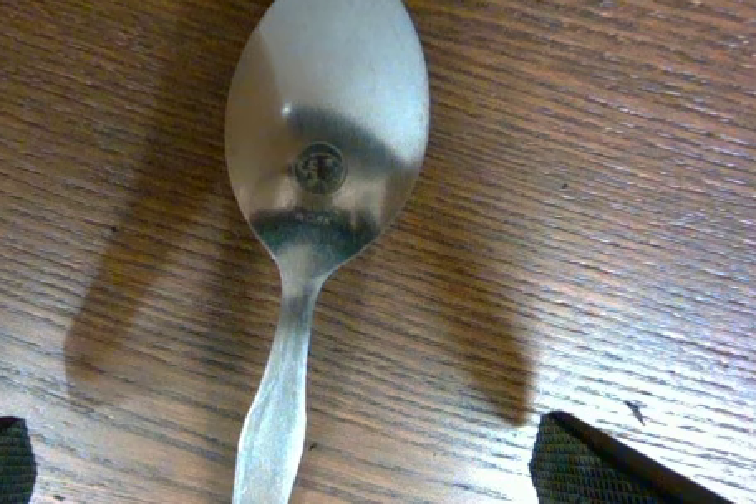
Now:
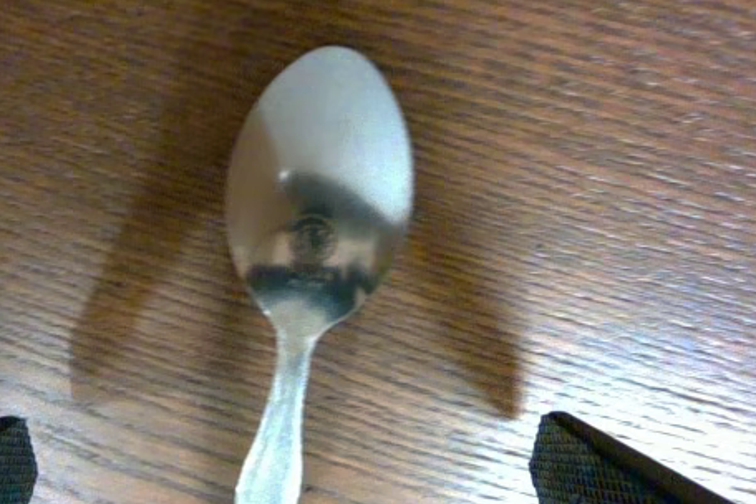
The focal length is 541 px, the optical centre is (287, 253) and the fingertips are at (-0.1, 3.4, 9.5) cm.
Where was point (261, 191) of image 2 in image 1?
[264, 119]
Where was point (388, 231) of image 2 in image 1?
[401, 162]
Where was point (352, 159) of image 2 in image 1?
[362, 83]
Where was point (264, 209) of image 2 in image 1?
[267, 141]
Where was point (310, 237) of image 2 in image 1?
[317, 167]
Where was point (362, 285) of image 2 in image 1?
[372, 223]
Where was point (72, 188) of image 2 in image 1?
[60, 122]
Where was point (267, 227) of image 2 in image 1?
[270, 163]
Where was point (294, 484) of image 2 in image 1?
[298, 440]
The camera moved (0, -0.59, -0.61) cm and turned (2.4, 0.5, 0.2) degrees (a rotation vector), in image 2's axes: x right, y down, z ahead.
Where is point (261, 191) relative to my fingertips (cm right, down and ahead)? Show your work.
Same point in image 1: (264, 119)
Lens distortion: small
Without the rotation = (264, 119) rotated by (-2.4, -0.5, -0.2) degrees = (259, 143)
Parallax in y = 143 − 191 = -48 px
Pixels from centre = 143 − 253 = -110 px
Depth = (focal length × move down − pixels from centre × move ahead) / parallax = (541 × (-0.59) − (-110) × (-0.61)) / (-48) = (-319.19 − 67.1) / (-48) = -386.29 / (-48) = 8.0 cm
Right of the camera = (x − centre x) × depth / focal length = (261 − 287) × 8.0 / 541 = -0.4 cm
Down from the camera = (y − centre y) × depth / focal length = (191 − 253) × 8.0 / 541 = -0.9 cm
Offset = (right, down, depth) − fingertips = (-0.4, -0.9, 8.0) − (-0.1, 3.4, 9.5) = (-0.3, -4.3, -1.5) cm
Would closing now pinch that exact spot? no
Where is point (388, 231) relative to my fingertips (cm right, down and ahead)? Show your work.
Same point in image 1: (401, 162)
Lens distortion: small
Without the rotation = (401, 162) rotated by (-2.4, -0.5, -0.2) degrees = (395, 185)
Parallax in y = 185 − 231 = -46 px
Pixels from centre = 185 − 253 = -68 px
Depth = (focal length × move down − pixels from centre × move ahead) / parallax = (541 × (-0.59) − (-68) × (-0.61)) / (-46) = (-319.19 − 41.48) / (-46) = -360.67 / (-46) = 7.8 cm
Right of the camera = (x − centre x) × depth / focal length = (388 − 287) × 7.8 / 541 = 1.5 cm
Down from the camera = (y − centre y) × depth / focal length = (231 − 253) × 7.8 / 541 = -0.3 cm
Offset = (right, down, depth) − fingertips = (1.5, -0.3, 7.8) − (-0.1, 3.4, 9.5) = (1.6, -3.7, -1.7) cm
Would closing now pinch that exact spot? no
